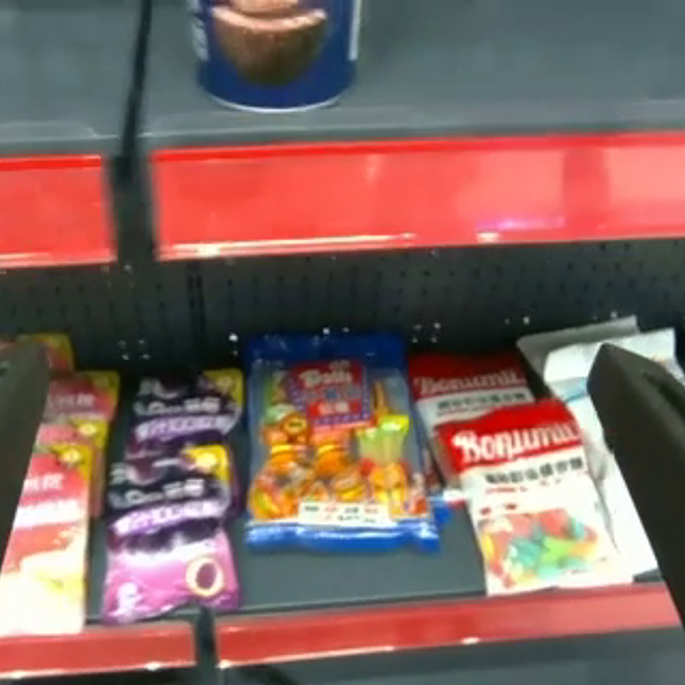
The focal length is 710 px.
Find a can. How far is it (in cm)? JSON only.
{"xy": [275, 43], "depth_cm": 25.4}
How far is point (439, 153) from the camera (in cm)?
26.2
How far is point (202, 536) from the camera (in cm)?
58.6
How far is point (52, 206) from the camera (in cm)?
26.4
